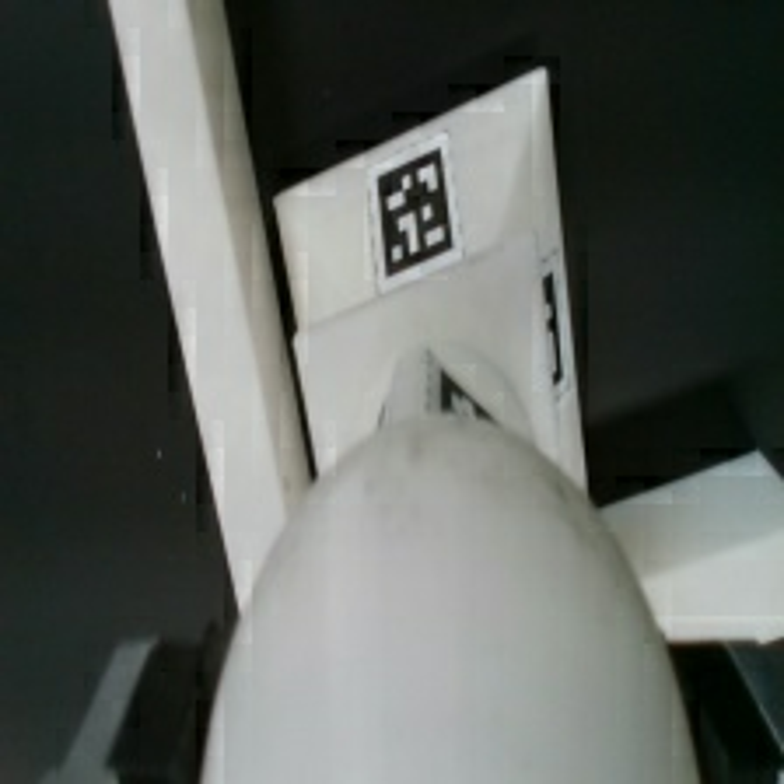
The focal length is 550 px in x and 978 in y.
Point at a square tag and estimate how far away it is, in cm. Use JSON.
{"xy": [414, 222], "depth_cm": 16.6}
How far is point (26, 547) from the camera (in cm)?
21.3
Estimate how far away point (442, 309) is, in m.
0.123
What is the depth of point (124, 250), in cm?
19.0
